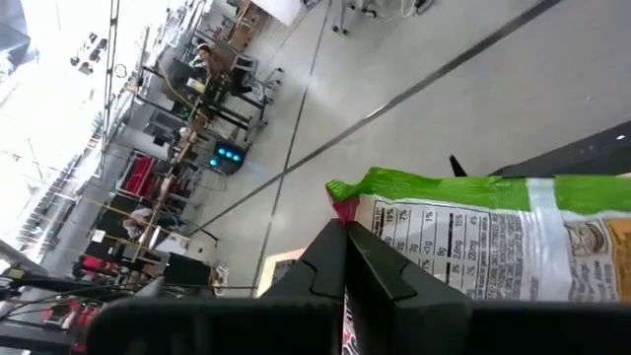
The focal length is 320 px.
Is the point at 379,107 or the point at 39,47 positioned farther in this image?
the point at 39,47

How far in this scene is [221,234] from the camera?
436.4 cm

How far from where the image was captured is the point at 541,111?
1224 millimetres

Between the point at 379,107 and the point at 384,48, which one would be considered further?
the point at 384,48

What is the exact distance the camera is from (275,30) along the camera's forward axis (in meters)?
5.398

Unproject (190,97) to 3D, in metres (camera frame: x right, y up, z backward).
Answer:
(-1.596, 1.058, -4.071)

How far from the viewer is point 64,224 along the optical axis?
14.573ft

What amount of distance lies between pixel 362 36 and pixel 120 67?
11.206 ft

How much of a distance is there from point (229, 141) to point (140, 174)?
1.411 m

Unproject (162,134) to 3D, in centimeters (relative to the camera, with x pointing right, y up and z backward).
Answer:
(-223.7, 66.1, -464.1)

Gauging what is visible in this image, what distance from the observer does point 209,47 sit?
405.6 cm

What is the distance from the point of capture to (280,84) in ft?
16.239

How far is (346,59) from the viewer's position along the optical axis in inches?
124.07

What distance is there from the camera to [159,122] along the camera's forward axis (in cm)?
449.0

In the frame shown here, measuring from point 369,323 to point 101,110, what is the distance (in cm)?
548.7

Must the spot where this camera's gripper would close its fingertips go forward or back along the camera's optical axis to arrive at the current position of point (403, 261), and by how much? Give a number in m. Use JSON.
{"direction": "back", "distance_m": 0.036}

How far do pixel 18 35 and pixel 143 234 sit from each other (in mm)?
2717

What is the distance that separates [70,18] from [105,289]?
4.272 meters

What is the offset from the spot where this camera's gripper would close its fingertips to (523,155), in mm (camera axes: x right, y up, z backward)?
(782, 113, -1105)

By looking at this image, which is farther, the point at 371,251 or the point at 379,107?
the point at 379,107

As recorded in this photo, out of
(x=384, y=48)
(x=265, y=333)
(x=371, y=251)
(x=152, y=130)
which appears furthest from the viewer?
(x=152, y=130)

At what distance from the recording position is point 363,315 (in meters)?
0.078

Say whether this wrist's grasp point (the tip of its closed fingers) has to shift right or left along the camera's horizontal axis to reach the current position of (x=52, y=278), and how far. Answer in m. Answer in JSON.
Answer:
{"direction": "left", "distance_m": 0.884}

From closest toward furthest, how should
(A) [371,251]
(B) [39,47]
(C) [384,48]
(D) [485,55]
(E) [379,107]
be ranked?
(A) [371,251]
(D) [485,55]
(E) [379,107]
(C) [384,48]
(B) [39,47]

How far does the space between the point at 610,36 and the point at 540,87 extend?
0.243 m

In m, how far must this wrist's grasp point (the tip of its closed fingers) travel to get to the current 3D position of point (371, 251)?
0.032

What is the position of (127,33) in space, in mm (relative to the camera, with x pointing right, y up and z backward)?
(-2520, 1969, -4248)
